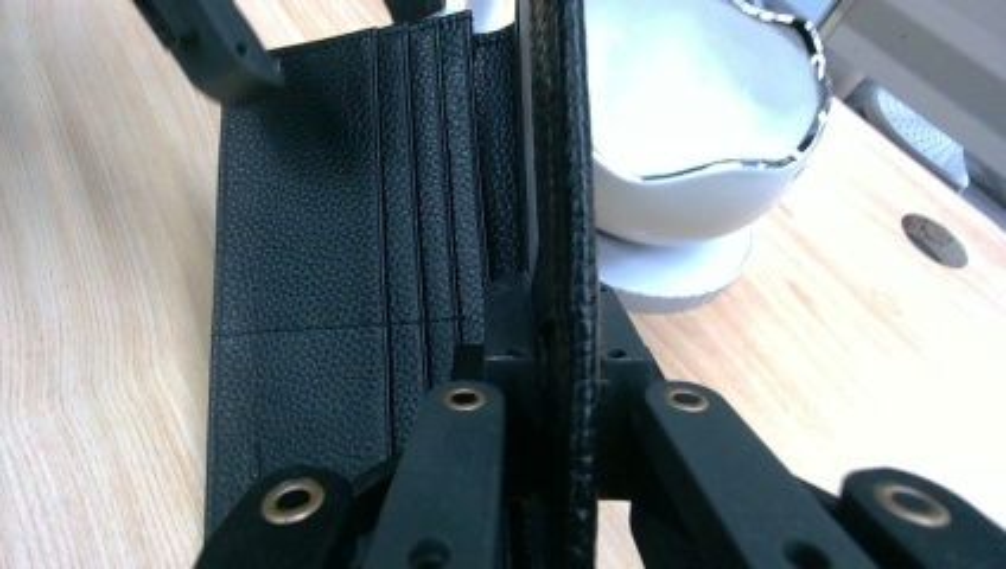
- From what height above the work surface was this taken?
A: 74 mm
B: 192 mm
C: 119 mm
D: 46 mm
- B
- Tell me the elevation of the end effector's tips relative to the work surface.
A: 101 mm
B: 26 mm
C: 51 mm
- A
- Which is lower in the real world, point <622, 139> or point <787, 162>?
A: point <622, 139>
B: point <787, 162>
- A
